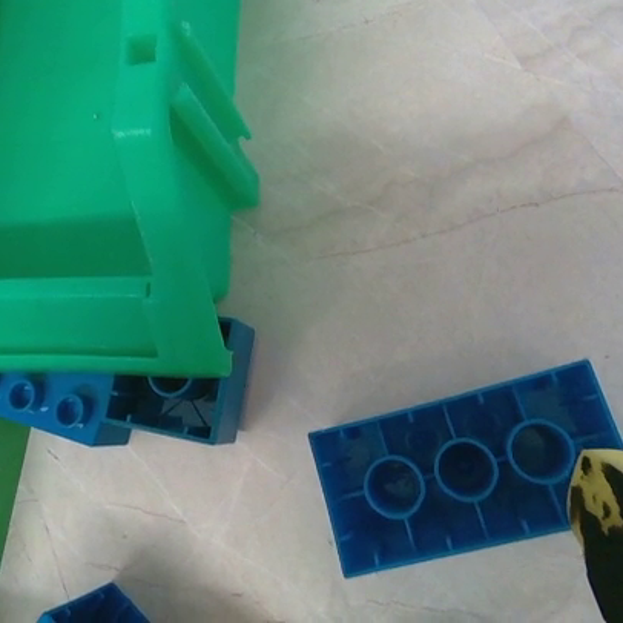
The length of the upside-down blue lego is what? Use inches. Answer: Approx. 2.5 in
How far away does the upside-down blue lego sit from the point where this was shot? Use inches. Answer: Approx. 5.2 in
